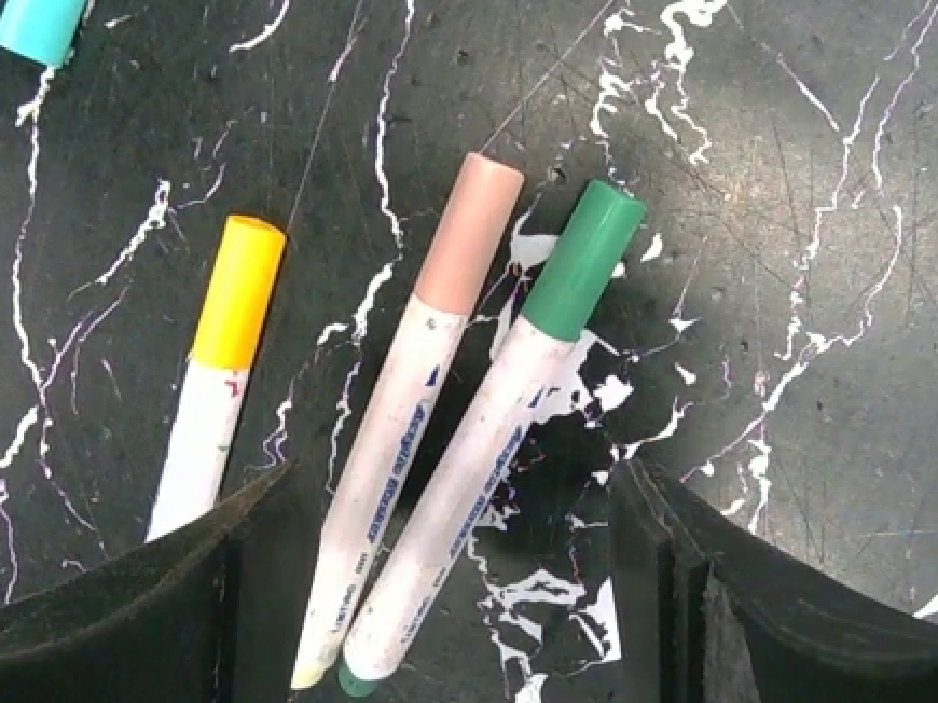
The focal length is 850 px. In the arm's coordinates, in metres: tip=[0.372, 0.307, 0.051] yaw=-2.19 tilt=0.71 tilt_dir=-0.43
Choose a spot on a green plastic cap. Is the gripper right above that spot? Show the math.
Green plastic cap: at (568, 290)
Going straight down, the gripper lands at: (485, 440)
Gap right in the picture ≈ 0.016 m
Gap up in the picture ≈ 0.031 m
Picture right, in the arm's axes = (cos(yaw), sin(yaw)) = (cos(-2.19), sin(-2.19)) = (-0.580, -0.814)
Picture up, in the arm's axes = (-sin(yaw), cos(yaw)) = (0.814, -0.580)
Move = gap right × picture right + gap up × picture up = 0.016 × (-0.580, -0.814) + 0.031 × (0.814, -0.580) = (0.016, -0.031) m
New position = tip + move = (0.372, 0.307) + (0.016, -0.031) = (0.388, 0.276) m
Distance to move = √(0.016² + (-0.031)²) = 0.035 m
Lined up (within 0.02 m)? 0.035 ≥ 0.02, so no
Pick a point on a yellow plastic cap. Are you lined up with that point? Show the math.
Yellow plastic cap: at (253, 242)
Going straight down, the gripper lands at: (485, 440)
Gap right in the picture ≈ -0.046 m
Gap up in the picture ≈ 0.039 m
Picture right, in the arm's axes = (cos(yaw), sin(yaw)) = (cos(-2.19), sin(-2.19)) = (-0.580, -0.814)
Picture up, in the arm's axes = (-sin(yaw), cos(yaw)) = (0.814, -0.580)
Move = gap right × picture right + gap up × picture up = -0.046 × (-0.580, -0.814) + 0.039 × (0.814, -0.580) = (0.058, 0.015) m
New position = tip + move = (0.372, 0.307) + (0.058, 0.015) = (0.430, 0.322) m
Distance to move = √(0.058² + 0.015²) = 0.060 m
Lined up (within 0.02 m)? 0.060 ≥ 0.02, so no
